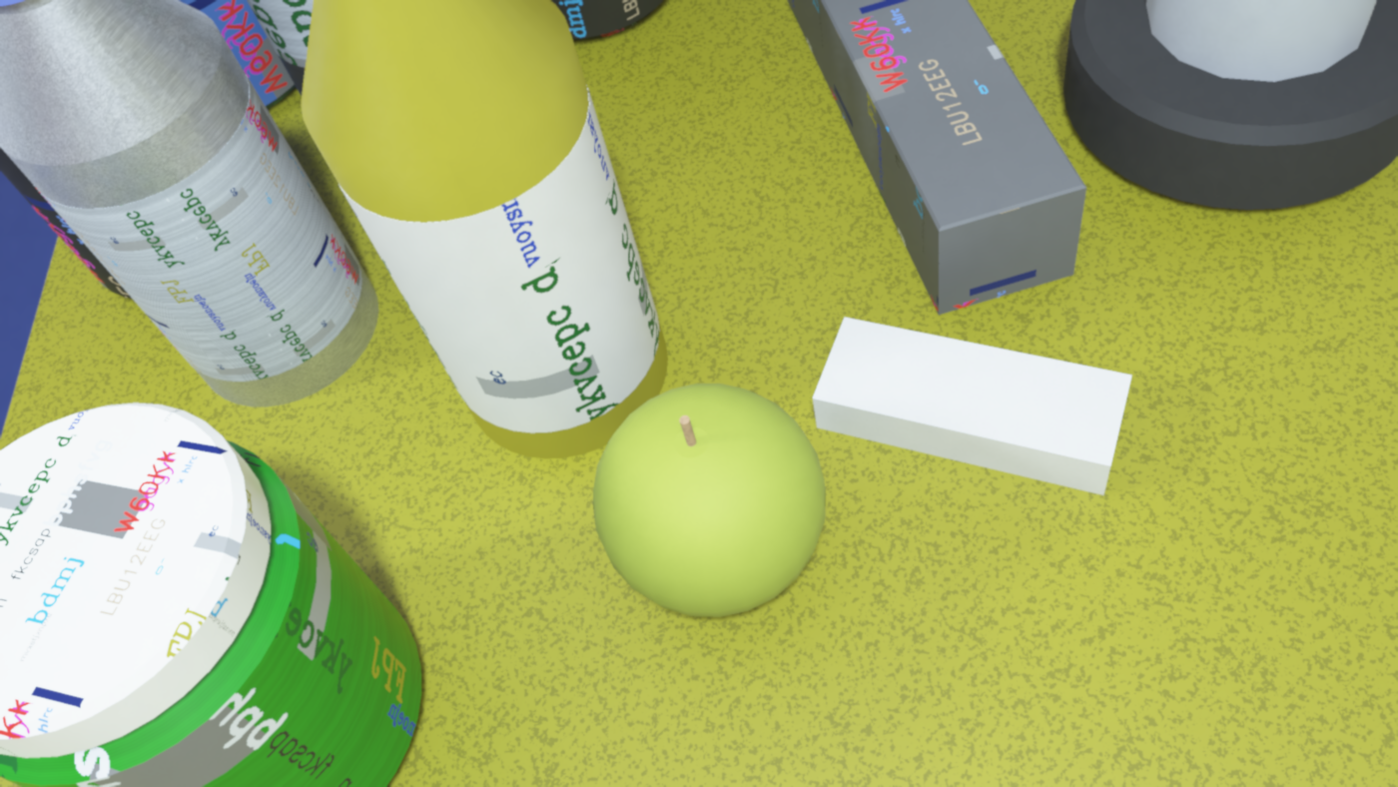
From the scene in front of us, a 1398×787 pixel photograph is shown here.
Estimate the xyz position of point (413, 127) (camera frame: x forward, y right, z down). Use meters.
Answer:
(0.257, -0.062, -0.058)

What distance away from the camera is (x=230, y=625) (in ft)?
0.783

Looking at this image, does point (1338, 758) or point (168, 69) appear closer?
point (1338, 758)

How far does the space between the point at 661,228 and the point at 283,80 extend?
0.180m

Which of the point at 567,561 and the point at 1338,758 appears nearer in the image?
the point at 1338,758

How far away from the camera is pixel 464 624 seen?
1.097ft

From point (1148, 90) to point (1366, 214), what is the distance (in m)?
0.078

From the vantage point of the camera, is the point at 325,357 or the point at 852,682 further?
the point at 325,357

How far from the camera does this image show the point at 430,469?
367 millimetres

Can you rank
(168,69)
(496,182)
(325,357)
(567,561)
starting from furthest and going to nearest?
(325,357), (567,561), (168,69), (496,182)

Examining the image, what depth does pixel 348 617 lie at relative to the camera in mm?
278

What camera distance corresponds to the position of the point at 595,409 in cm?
34.6

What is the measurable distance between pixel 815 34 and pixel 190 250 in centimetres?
22.8

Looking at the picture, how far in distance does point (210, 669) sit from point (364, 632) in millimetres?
52

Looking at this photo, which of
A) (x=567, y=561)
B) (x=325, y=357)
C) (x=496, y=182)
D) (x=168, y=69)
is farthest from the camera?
(x=325, y=357)

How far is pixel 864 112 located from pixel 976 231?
0.070 metres

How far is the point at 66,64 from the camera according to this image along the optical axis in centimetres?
29.2

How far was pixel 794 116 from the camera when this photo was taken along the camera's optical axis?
1.409 ft

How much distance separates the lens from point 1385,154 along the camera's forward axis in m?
0.360

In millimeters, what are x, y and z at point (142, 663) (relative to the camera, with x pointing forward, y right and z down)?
(226, -106, 52)

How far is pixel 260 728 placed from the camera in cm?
25.3

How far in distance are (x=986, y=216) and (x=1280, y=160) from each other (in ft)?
0.306

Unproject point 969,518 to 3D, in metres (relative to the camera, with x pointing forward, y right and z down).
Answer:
(0.328, 0.075, 0.035)
